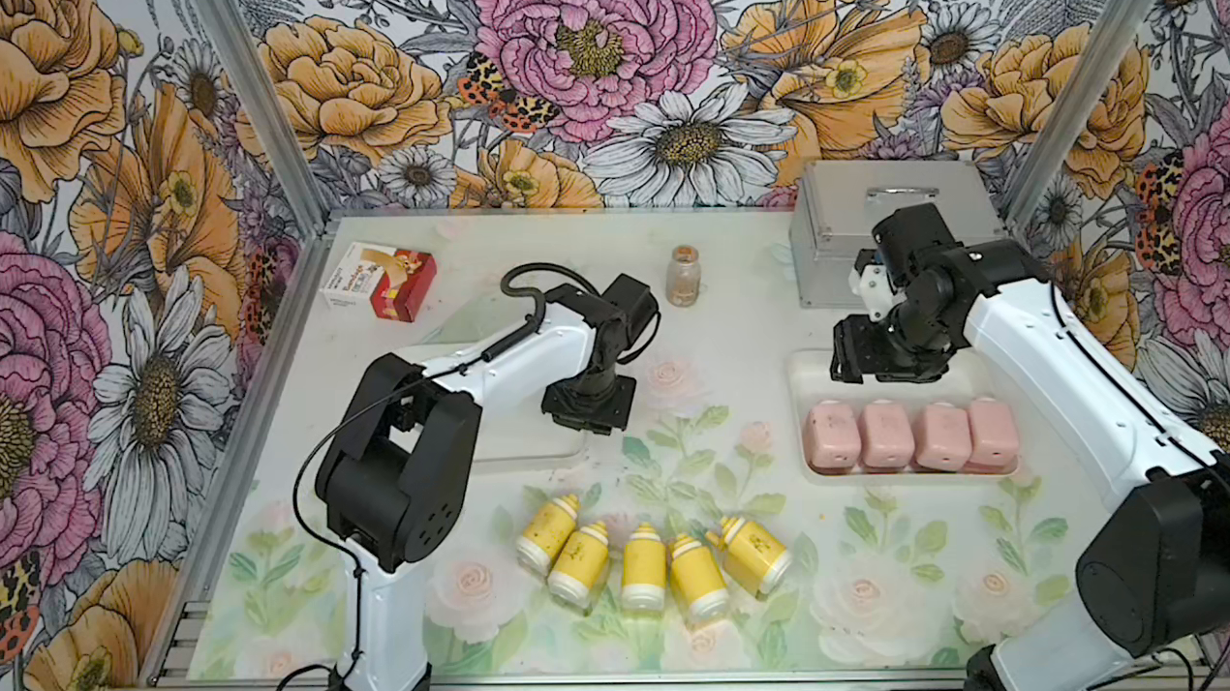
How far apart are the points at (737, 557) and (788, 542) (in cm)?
11.2
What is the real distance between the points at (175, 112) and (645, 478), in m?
0.74
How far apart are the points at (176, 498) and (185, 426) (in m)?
0.09
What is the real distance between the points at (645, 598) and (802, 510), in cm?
24.9
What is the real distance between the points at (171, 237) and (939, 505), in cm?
100.0
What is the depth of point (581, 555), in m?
0.79
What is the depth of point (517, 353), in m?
0.60
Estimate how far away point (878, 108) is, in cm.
112.1
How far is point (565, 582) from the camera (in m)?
0.78
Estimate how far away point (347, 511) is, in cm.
53.1
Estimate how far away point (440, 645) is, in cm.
81.6
